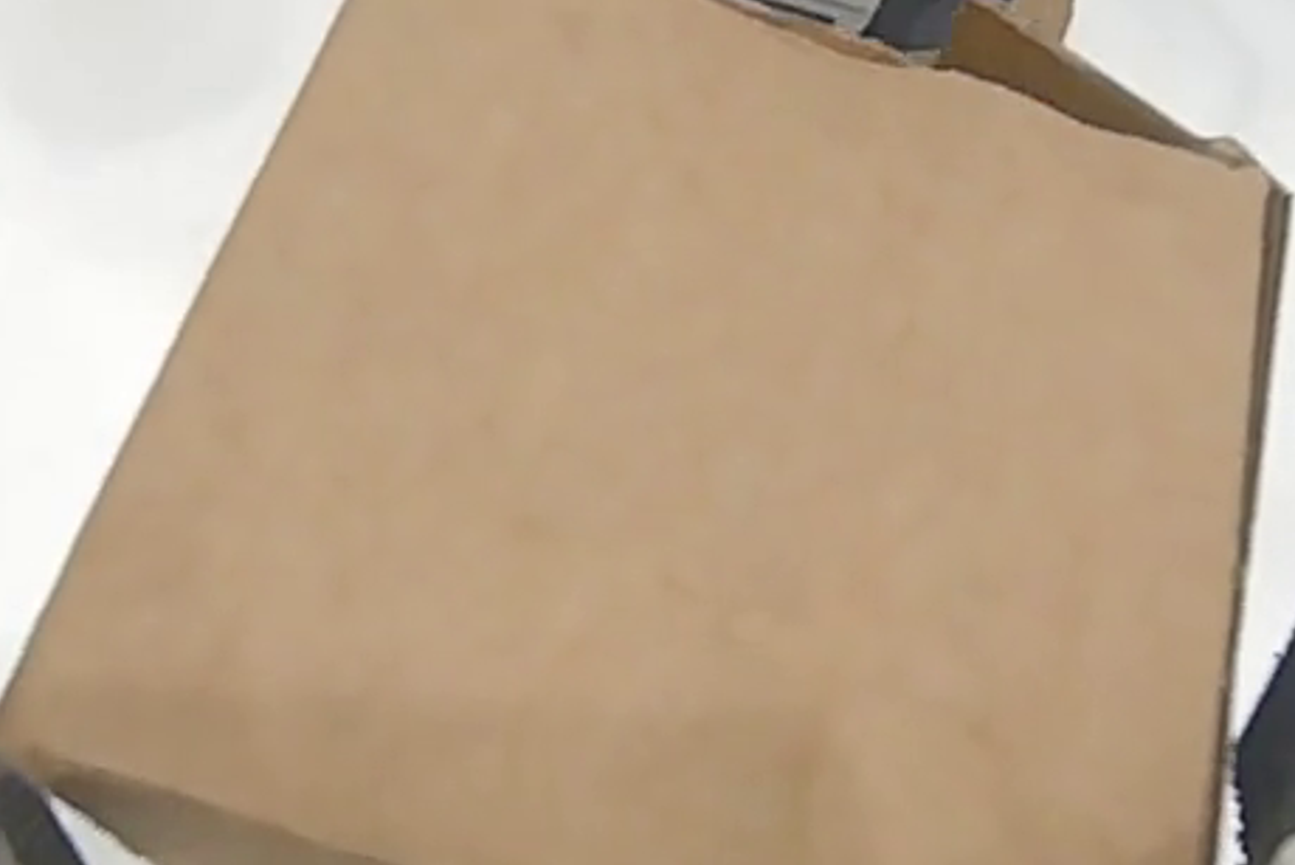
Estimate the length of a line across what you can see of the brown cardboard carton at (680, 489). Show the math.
Actual span ~ 8.6 cm
Endpoints: (195, 301), (1229, 702)
Apparent span = sqrt((1229 - 195)**2 + (702 - 301)**2) = 1109 px
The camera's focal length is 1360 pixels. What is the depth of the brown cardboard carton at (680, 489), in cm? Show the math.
Depth = focal length * actual span / apparent span = 1360 * 8.6 / 1109 = 10.5 cm
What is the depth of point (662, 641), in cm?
10.0
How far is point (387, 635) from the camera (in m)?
0.098
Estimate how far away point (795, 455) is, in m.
0.106
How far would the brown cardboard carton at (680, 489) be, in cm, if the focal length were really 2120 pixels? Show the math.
Depth = focal length * actual span / apparent span = 2120 * 8.6 / 1109 = 16.4 cm
